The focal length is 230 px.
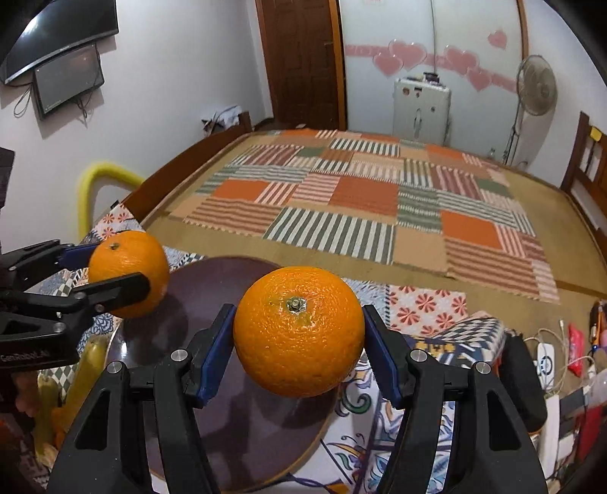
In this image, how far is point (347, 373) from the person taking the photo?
0.094m

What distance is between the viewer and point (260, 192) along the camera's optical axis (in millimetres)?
701

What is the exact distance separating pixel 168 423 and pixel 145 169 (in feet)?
5.283

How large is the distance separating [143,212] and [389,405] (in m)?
0.847

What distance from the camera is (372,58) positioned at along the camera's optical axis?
1.253 metres

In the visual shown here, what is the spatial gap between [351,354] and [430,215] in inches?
22.71

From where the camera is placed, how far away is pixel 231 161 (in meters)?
0.917

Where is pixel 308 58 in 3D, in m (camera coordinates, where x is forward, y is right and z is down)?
(1.813, 0.124, -1.996)

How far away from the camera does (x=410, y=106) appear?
114.3 centimetres

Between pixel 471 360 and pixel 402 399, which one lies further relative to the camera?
pixel 471 360

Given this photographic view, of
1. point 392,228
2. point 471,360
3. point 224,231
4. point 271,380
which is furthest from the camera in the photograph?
point 224,231

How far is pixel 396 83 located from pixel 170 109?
1519 millimetres

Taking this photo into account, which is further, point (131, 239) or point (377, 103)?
point (377, 103)

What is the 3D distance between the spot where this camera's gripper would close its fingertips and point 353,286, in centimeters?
31.8

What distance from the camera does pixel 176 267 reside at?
1.723 feet

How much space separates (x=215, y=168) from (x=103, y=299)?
0.913 meters

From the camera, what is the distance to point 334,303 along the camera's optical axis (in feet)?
0.323

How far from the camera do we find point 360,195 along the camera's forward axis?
2.072ft

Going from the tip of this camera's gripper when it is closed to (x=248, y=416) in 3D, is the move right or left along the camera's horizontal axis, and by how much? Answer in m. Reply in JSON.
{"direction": "left", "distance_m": 0.033}

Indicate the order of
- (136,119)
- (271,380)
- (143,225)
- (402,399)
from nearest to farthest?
(402,399)
(271,380)
(143,225)
(136,119)

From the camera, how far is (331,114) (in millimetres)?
2199

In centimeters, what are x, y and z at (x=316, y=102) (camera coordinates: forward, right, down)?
(216.4, 22.0, -161.8)

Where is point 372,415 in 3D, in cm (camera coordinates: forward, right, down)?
(12.6, 5.2, 11.1)

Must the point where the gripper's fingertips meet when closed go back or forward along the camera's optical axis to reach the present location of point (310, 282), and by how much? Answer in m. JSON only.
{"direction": "back", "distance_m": 0.024}

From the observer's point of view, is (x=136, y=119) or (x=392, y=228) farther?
(x=136, y=119)

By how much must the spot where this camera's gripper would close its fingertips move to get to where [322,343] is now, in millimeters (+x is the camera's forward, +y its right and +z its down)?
(-42, 9, -1)

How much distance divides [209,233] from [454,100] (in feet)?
6.245
